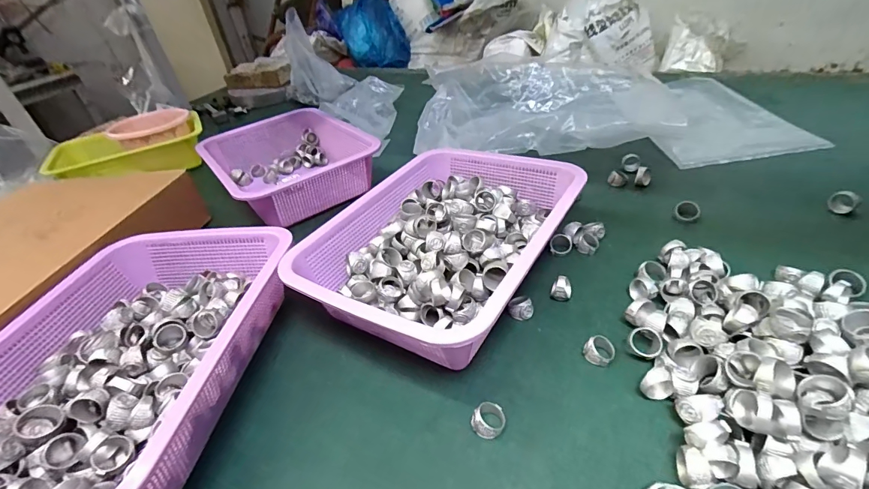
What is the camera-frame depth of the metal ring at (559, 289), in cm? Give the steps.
Opposite edges: (561, 275), (561, 301)
Physical size across the line of sight ≈ 2.7 cm
Apparent size = 301 - 275 = 26 px
Focal length ≈ 420 px
Distance = focal length × physical size / apparent size = 420 × 2.7 / 26 = 43.6 cm
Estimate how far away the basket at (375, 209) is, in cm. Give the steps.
Opposite edges: (557, 160), (427, 360)
Physical size across the line of sight ≈ 26.5 cm
Apparent size = √((557 - 427)² + (360 - 160)²) = 239 px
Distance = focal length × physical size / apparent size = 420 × 26.5 / 239 = 46.6 cm
